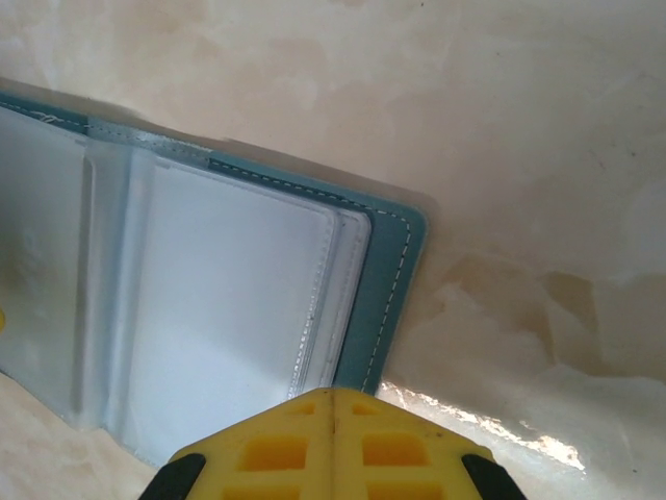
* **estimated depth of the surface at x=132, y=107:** 0.116 meters.
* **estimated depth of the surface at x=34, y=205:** 0.127 meters.
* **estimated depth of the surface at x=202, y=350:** 0.117 meters.
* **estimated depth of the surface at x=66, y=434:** 0.155 meters.
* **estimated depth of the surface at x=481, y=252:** 0.092 meters.
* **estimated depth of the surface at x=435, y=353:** 0.100 meters.
